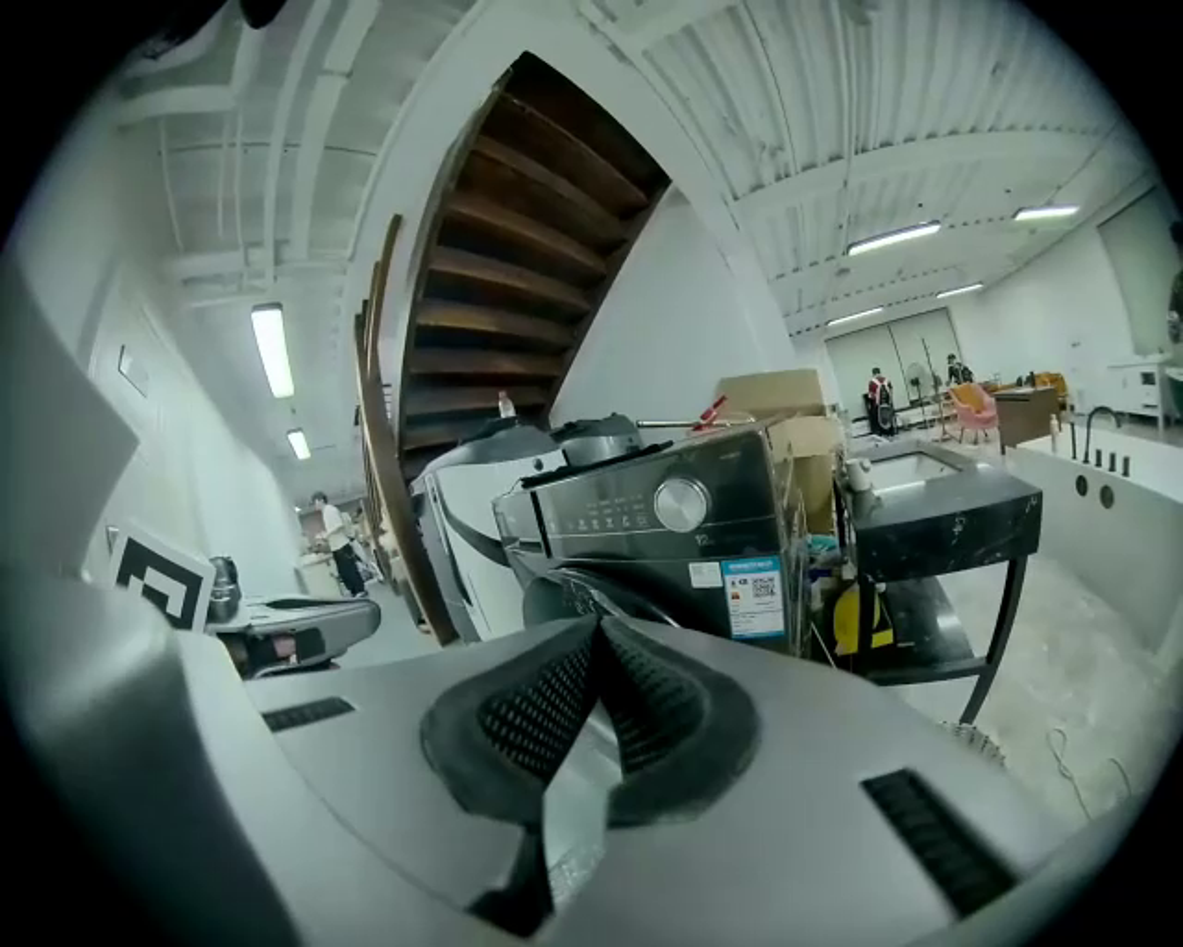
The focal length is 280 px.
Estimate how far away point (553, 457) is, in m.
1.20
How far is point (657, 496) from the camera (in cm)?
35.5
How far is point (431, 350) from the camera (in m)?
1.44
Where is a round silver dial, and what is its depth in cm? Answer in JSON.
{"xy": [679, 504], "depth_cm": 33.9}
